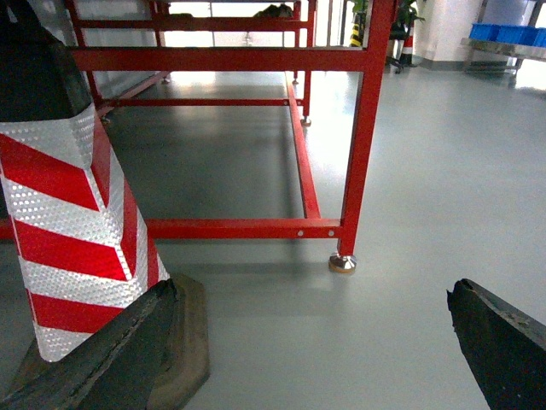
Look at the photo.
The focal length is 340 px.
point (x=106, y=364) / point (x=119, y=267) distance (cm): 54.8
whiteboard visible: no
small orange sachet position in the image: not in the image
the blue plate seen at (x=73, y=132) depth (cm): not found
red frame post in view: yes
point (x=369, y=78) to the cone seen at (x=73, y=213) straight line (cm): 59.0
